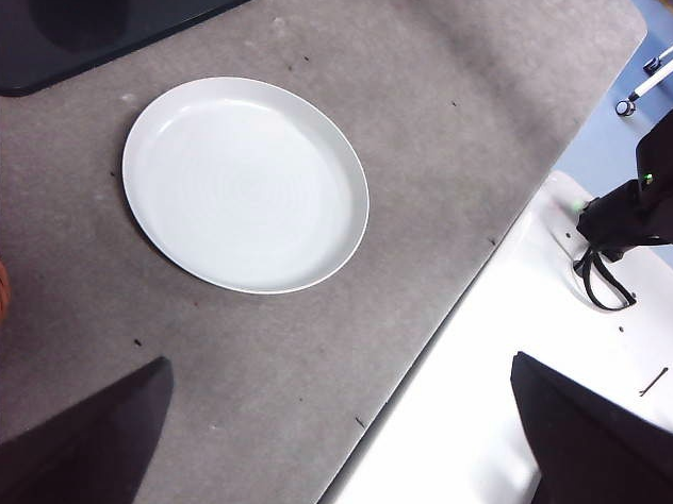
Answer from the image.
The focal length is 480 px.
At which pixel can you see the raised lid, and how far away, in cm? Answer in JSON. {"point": null, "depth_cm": null}
